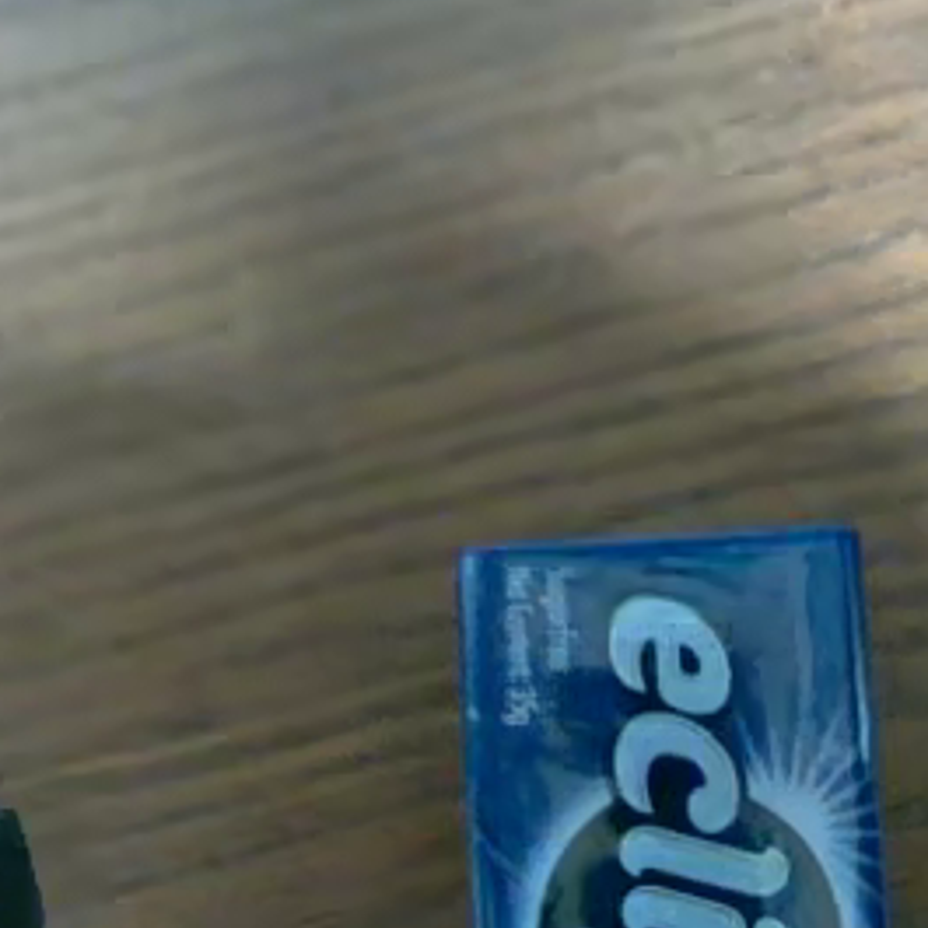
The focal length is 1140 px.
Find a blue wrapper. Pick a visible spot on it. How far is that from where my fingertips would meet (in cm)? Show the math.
Where the fingertips would meet: at (563, 873), depth ≈ 9.5 cm
Blue wrapper: at (670, 719), depth ≈ 10.2 cm
Ahead = object depth − fingertip depth = 10.2 − 9.5 = 0.7 cm
Right of the fingertips ≈ 1.0 cm
Down from the fingertips ≈ -1.1 cm
Distance = √(ahead² + right² + down²) = √(0.7² + 1.0² + (-1.1)²) = 1.6 cm
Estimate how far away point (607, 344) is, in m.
0.13
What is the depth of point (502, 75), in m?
0.14
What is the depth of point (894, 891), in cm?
12.0
